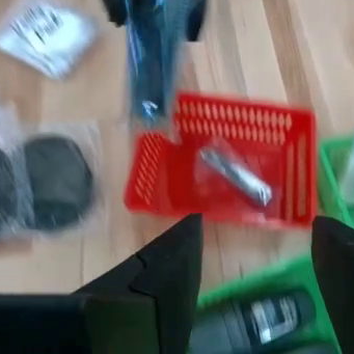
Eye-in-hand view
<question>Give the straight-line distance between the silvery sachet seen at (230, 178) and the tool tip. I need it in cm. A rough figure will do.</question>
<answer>About 22 centimetres from the silvery sachet seen at (230, 178).</answer>
